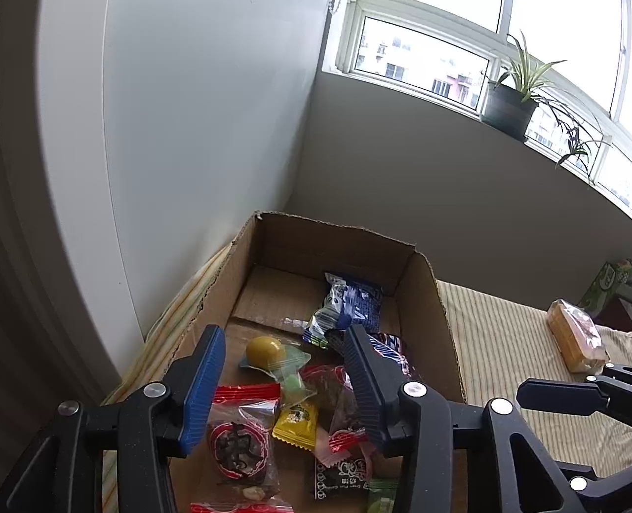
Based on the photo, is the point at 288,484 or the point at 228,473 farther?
the point at 288,484

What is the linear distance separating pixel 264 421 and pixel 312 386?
0.151 ft

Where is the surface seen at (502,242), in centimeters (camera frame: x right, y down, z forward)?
(53.4, -3.7, 74.8)

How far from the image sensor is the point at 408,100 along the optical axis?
60.4cm

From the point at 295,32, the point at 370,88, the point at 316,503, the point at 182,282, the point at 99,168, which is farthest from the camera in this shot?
the point at 370,88

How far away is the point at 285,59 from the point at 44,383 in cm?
48.8

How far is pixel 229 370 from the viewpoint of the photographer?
0.204m

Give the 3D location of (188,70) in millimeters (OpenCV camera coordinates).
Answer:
(-77, -118, 153)

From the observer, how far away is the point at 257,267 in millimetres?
300

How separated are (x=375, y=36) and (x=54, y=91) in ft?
4.804

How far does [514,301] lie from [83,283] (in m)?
1.074

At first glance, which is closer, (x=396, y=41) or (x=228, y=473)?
(x=228, y=473)

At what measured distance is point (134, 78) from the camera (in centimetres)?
10.9

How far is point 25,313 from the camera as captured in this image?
0.467 feet

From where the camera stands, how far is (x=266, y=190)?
474 mm

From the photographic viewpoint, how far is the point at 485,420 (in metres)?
0.066

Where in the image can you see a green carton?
[611, 285]

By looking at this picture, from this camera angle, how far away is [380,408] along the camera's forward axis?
7.4 centimetres
